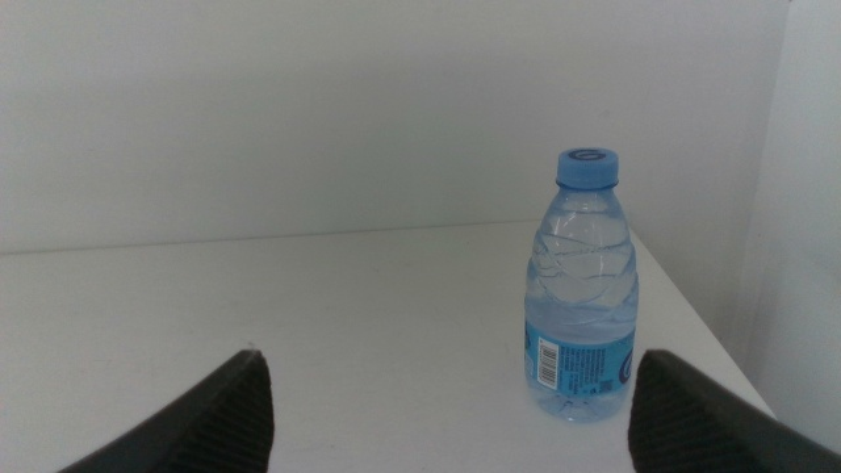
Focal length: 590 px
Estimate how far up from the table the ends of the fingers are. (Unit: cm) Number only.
17.9
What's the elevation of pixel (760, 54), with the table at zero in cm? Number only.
16.8
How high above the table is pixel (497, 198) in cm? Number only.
2.6
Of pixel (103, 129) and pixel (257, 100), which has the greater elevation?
pixel (257, 100)
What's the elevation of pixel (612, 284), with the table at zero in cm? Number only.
9.1
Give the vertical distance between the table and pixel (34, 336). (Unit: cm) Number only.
0.0
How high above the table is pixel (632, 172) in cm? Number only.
5.0
